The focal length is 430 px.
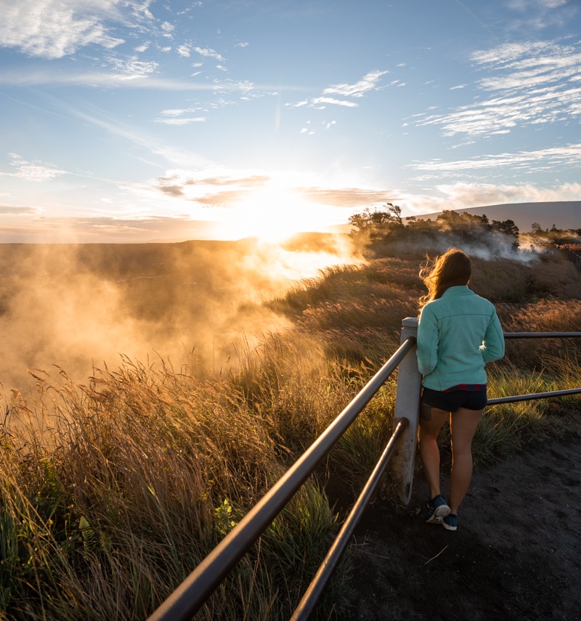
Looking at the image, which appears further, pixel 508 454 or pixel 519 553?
pixel 508 454

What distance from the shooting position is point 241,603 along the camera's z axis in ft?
7.25

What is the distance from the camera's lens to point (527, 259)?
109 ft

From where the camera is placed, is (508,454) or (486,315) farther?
(508,454)

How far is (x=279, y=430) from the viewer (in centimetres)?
433

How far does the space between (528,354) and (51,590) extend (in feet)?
26.6

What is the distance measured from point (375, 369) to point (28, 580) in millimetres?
4586

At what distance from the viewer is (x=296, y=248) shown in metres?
34.7

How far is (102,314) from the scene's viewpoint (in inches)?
687

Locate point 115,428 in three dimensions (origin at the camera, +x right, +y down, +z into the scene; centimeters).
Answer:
(-127, 85, 310)

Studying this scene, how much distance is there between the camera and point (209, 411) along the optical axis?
12.3ft

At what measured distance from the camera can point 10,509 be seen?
7.72ft

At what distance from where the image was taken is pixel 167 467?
2.90 meters

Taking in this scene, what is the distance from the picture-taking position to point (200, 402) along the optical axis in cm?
382

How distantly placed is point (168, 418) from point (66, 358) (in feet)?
36.0

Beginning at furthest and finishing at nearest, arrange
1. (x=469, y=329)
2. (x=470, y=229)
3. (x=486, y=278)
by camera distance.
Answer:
(x=470, y=229)
(x=486, y=278)
(x=469, y=329)

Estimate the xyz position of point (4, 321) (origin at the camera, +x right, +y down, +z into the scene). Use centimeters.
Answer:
(-1203, 47, 1803)

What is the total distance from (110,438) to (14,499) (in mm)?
858

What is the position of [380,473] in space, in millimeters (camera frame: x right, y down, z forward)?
(474, 858, 2264)

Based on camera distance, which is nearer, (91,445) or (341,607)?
(341,607)

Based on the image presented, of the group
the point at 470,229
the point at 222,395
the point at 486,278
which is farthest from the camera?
the point at 470,229

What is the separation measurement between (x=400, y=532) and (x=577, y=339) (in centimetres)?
725

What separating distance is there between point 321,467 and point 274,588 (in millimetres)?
1665
